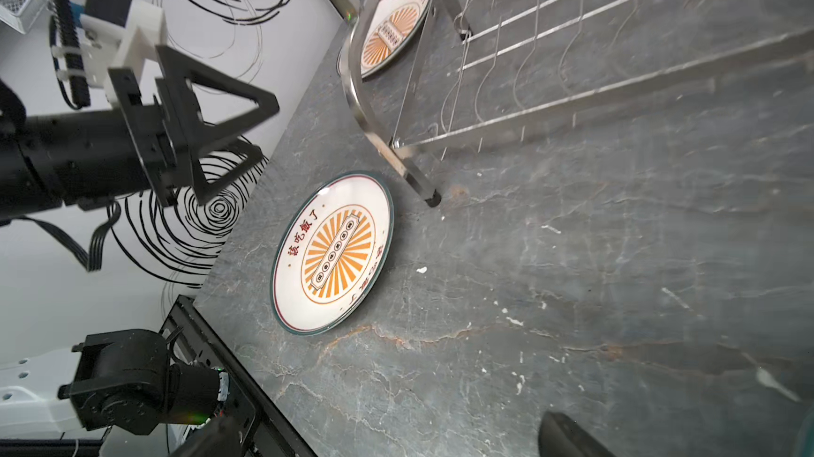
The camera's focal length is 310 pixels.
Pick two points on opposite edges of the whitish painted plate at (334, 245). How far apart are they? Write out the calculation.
Real size ~ 20.1 cm
Edges: (289, 330), (374, 174)
Size in the image = sqrt((374 - 289)**2 + (330 - 174)**2) = 178 px
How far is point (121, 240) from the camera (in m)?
0.568
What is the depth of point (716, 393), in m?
0.162
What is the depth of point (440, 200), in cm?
32.7
